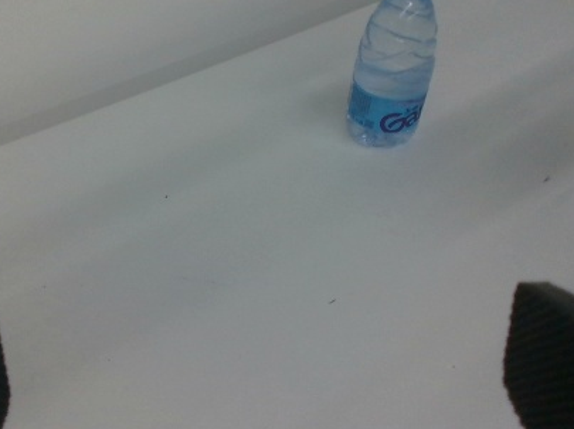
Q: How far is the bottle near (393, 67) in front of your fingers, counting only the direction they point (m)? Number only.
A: 0.416
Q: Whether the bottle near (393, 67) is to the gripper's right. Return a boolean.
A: True
